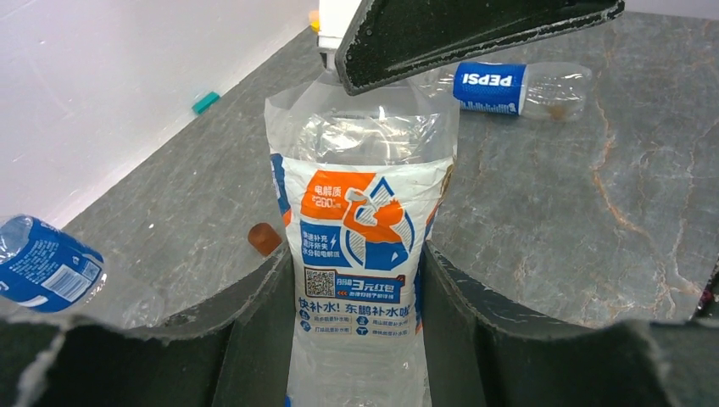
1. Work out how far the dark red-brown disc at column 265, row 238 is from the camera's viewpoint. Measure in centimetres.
40.3 centimetres or so.
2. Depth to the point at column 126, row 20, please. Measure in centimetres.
I'd estimate 54.0 centimetres.
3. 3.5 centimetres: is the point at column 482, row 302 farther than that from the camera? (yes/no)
yes
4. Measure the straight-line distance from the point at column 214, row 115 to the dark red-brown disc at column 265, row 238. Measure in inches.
approx 13.0 inches
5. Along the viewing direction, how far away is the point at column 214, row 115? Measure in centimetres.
Approximately 62.7 centimetres.
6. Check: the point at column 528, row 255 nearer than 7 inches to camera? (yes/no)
no
